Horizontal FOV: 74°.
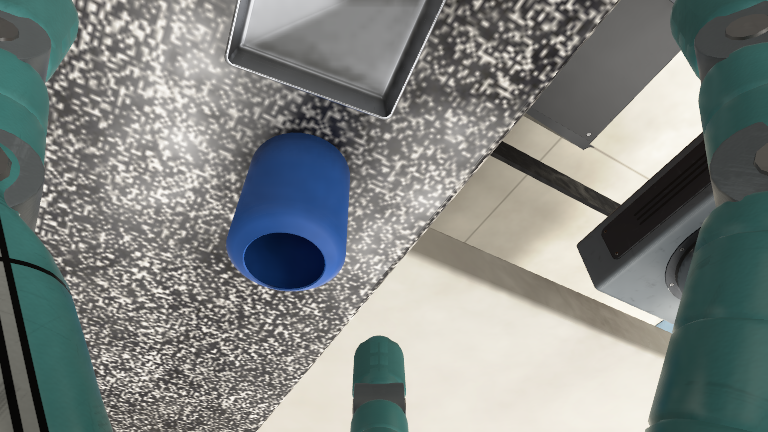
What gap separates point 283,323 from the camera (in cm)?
60.2

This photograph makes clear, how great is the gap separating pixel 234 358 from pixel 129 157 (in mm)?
306

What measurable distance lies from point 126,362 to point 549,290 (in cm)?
60.5

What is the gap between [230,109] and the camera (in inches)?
16.53

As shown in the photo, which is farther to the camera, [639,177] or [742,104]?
[639,177]

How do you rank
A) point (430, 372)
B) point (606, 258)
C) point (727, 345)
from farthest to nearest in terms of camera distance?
point (430, 372)
point (606, 258)
point (727, 345)

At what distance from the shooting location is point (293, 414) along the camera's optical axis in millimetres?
931

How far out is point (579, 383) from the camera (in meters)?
0.88

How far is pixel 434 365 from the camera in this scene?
838mm

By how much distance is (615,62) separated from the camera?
3.540ft

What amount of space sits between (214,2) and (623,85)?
0.99m

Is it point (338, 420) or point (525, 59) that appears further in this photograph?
point (338, 420)

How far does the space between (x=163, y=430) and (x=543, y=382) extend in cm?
61.4

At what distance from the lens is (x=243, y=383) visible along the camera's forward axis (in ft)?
2.24

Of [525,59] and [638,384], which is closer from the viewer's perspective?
[525,59]

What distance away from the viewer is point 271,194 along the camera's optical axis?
37.1cm

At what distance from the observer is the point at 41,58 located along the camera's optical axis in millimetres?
88

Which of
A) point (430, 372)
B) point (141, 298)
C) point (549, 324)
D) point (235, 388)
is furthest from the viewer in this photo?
point (430, 372)

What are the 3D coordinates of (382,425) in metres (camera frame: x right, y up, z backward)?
(0.000, -0.061, -0.148)

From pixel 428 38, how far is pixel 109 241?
0.37 metres

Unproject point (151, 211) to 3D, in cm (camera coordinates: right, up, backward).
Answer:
(-22.2, 0.4, -48.8)

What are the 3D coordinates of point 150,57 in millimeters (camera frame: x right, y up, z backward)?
(-178, 121, -390)

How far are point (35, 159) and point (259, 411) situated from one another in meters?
0.73
